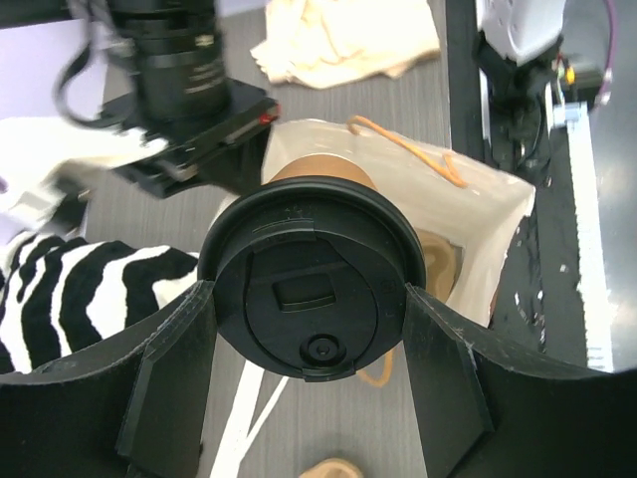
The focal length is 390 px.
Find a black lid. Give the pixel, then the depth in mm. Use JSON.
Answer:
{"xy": [311, 292], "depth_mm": 141}

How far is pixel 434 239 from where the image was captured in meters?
0.487

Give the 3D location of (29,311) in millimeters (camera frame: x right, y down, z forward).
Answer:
(-416, 100, 554)

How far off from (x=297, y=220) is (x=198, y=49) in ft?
0.415

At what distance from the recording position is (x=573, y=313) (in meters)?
0.475

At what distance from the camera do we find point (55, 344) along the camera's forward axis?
0.529m

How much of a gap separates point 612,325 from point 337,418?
36.9 cm

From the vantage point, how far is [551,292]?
487 millimetres

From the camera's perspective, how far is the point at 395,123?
599 mm

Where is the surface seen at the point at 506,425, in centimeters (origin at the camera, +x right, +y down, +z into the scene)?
(3.1, 3.1, 6.4)

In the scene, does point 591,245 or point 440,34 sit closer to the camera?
point 591,245

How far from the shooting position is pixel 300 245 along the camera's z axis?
0.426ft

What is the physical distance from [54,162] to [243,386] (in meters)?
0.506

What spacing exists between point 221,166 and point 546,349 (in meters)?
0.448

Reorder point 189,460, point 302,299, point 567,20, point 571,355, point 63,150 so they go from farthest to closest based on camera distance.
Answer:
point 567,20 → point 571,355 → point 63,150 → point 302,299 → point 189,460

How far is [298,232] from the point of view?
0.125 m

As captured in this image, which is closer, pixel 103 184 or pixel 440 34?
pixel 440 34

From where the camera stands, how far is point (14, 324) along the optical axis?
0.556 metres
